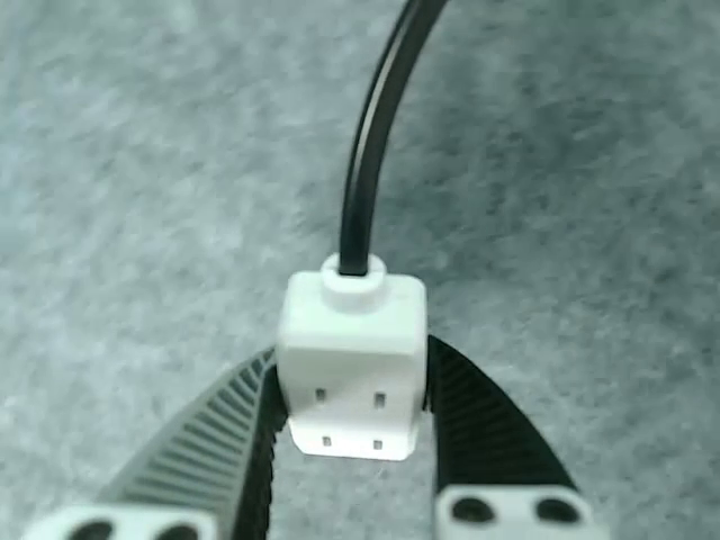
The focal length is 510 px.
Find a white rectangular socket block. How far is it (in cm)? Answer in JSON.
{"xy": [351, 351], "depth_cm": 9.9}
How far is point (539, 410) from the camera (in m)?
0.163
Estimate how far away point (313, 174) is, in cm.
13.6
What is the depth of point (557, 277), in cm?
14.7
